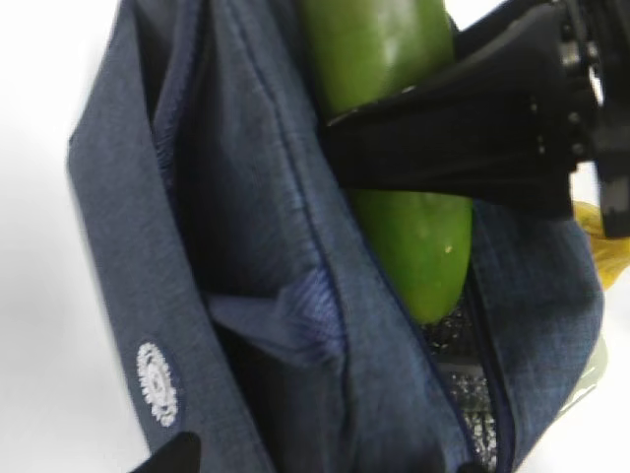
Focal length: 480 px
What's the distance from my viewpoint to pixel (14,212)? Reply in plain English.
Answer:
Pixel (14,212) has a depth from the camera of 276 mm.
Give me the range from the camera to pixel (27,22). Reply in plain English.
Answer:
The distance from the camera to pixel (27,22) is 299 mm.
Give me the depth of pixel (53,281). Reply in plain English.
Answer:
From the viewpoint of this photo, pixel (53,281) is 274 mm away.
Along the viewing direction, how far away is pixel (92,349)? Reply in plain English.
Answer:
The range from the camera to pixel (92,349) is 271 mm.
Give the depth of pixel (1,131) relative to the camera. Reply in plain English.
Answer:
Along the camera's viewing axis, pixel (1,131) is 284 mm out.
